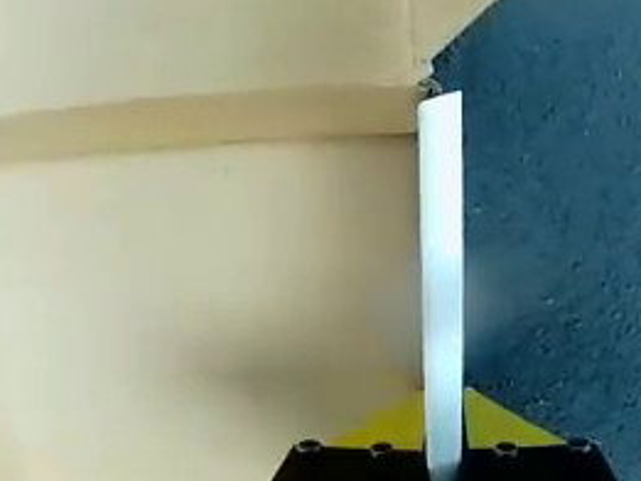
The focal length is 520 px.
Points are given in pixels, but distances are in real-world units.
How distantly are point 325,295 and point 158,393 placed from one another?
5.1cm

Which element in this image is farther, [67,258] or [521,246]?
[67,258]

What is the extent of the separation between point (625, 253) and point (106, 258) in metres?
0.12

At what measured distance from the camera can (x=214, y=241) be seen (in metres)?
0.11

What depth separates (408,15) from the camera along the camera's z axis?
0.10 metres

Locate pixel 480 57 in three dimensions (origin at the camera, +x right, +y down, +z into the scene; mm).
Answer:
(32, -38, 99)

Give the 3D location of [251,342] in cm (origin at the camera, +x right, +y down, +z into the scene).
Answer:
(-1.6, 2.2, 11.3)

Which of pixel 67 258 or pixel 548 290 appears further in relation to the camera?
pixel 67 258

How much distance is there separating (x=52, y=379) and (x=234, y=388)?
5.7 centimetres

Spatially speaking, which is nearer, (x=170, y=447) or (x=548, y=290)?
(x=548, y=290)

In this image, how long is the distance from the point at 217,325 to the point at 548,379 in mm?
74

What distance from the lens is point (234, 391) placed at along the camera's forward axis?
4.56 inches

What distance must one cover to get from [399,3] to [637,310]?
8.5 centimetres

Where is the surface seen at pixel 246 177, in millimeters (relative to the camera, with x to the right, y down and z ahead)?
(-16, -13, 109)

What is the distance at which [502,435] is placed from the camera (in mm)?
79

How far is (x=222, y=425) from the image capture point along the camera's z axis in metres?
0.12

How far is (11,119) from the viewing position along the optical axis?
11.6 cm

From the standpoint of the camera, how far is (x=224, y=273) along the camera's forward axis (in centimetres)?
11.3

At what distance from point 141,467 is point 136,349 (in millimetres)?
33

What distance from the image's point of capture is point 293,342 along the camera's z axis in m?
0.11

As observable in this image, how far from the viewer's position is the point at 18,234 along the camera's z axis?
0.12m
